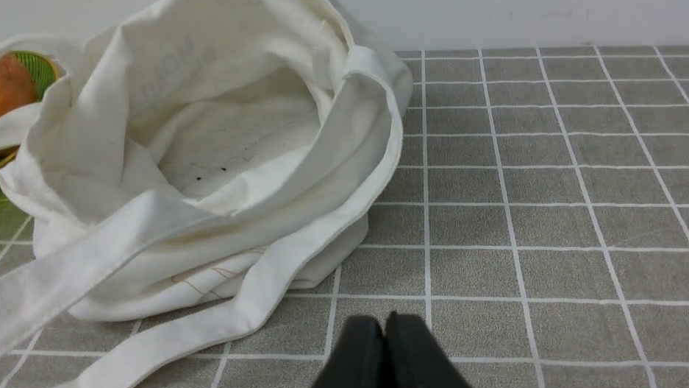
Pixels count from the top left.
The cloth bag at column 208, row 136 is farther from the camera than the spot at column 100, row 146 by 0.091 meters.
The straight-line distance between the bag strap at column 120, row 364 and the cloth bag at column 208, row 136 is 0.205 meters.
Comparing the bag strap at column 120, row 364 with the spot at column 216, row 148, the nearer to the camera is the bag strap at column 120, row 364.
The range from the camera to the spot at column 186, row 290 is 0.335 meters.
The camera sees the spot at column 156, row 248 at a depth of 0.320 meters.
From the spot at column 100, row 146 to the spot at column 590, row 183 it is 0.302 meters.
The spot at column 176, row 284 lies at roughly 0.336 meters from the camera.
Judging by eye, the spot at column 590, row 183 is 0.429 meters from the camera.
